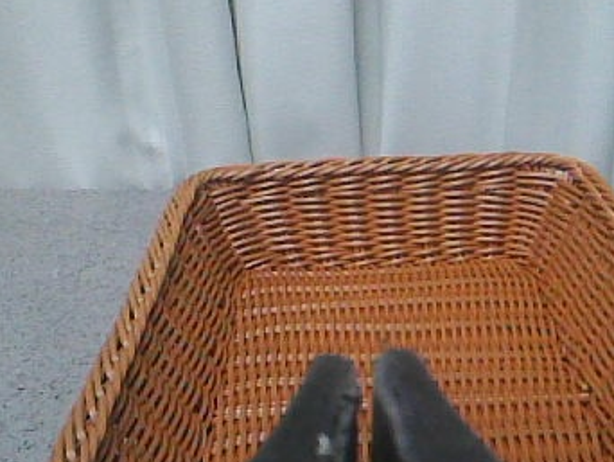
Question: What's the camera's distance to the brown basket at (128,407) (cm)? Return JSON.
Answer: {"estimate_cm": 34.2}

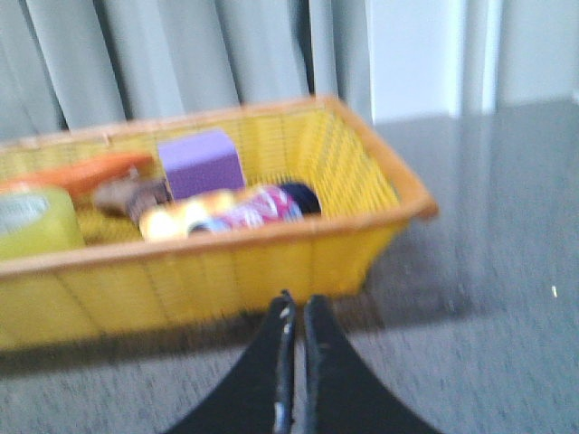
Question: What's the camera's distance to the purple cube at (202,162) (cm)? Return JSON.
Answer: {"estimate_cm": 35.0}

